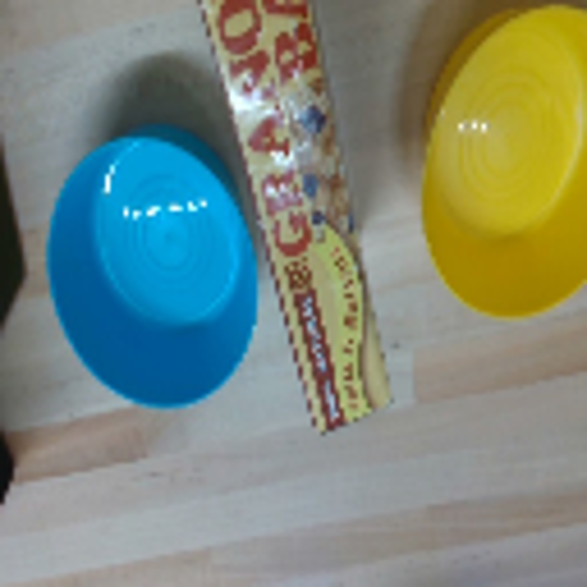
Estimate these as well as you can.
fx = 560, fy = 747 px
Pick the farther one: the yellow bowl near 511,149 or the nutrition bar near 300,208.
It would be the yellow bowl.

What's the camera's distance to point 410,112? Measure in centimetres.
That's 33.8 cm.

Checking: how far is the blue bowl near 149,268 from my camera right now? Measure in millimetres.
Its depth is about 369 mm.

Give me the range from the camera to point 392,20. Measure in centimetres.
It's roughly 32.1 cm from the lens.

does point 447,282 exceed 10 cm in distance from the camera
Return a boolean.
true

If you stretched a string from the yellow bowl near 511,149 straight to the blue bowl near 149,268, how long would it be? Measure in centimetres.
They're about 23.3 cm apart.

